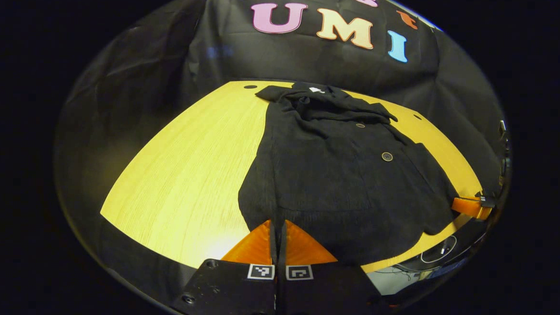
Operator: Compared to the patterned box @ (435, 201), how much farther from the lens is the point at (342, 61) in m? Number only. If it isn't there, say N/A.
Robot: N/A
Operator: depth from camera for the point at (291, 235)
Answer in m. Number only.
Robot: 0.109
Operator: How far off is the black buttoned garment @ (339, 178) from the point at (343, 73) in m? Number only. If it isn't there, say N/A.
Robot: 0.803
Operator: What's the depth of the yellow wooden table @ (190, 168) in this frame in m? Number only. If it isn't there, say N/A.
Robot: 0.182
